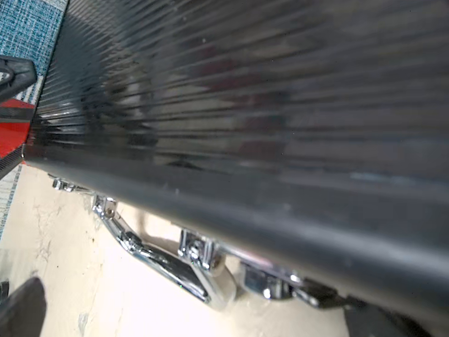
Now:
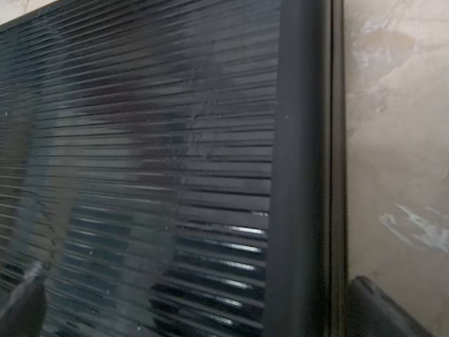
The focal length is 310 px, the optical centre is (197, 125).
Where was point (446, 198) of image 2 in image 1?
out of view
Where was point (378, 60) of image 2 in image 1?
out of view
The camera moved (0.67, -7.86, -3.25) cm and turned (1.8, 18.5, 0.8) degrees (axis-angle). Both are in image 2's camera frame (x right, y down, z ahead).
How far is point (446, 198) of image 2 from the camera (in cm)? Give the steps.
Match in image 1: out of view, so can't triangulate
Estimated depth ≈ 12.5 cm
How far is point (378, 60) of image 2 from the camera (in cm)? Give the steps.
Match in image 1: out of view, so can't triangulate
Estimated depth ≈ 15.5 cm
